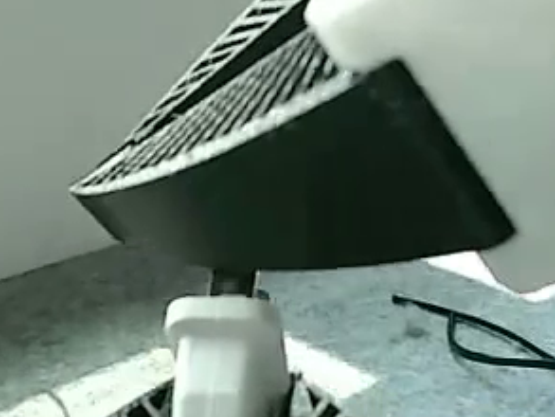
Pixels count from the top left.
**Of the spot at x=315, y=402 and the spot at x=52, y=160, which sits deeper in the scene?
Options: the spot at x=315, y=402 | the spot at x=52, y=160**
the spot at x=52, y=160

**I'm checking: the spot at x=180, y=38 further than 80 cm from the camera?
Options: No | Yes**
No

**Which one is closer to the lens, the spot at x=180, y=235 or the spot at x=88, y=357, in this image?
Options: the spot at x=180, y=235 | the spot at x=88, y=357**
the spot at x=180, y=235

